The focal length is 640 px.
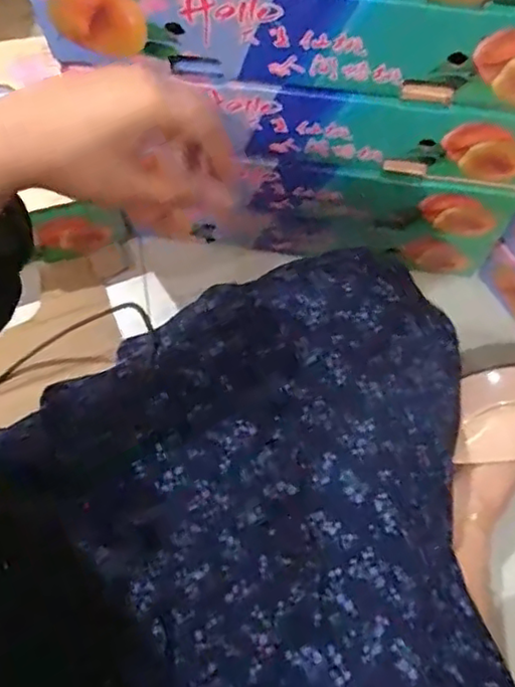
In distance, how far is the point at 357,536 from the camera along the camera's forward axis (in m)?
0.419

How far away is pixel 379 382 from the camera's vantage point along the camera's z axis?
1.495 feet

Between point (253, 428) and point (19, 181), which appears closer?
point (19, 181)

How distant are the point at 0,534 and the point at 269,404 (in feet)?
0.596

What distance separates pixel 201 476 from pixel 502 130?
336 millimetres

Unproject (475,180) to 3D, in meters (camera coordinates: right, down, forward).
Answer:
(0.192, -0.143, 0.532)

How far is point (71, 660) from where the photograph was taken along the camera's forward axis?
40.2 centimetres

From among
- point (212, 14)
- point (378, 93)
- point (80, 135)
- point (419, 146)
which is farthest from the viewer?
point (419, 146)

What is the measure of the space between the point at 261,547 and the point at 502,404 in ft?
0.898

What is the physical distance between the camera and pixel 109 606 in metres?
0.416

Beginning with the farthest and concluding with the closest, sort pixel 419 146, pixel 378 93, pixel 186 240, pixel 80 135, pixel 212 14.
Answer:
pixel 186 240, pixel 419 146, pixel 378 93, pixel 212 14, pixel 80 135

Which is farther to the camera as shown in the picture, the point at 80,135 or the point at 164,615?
the point at 164,615

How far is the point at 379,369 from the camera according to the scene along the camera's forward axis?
0.460 m

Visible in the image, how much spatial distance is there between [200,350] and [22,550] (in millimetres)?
167

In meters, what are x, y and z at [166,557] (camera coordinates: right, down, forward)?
(-0.055, 0.128, 0.428)

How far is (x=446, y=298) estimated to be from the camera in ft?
2.260

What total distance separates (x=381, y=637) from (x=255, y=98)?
1.230 feet

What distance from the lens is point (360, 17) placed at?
386 mm

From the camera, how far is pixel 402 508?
0.443 meters

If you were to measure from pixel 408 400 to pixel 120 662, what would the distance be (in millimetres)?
243

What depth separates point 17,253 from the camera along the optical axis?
1.304ft

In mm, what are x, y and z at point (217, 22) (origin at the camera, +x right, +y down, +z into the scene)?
(-28, -218, 406)

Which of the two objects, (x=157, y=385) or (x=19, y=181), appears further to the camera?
(x=157, y=385)
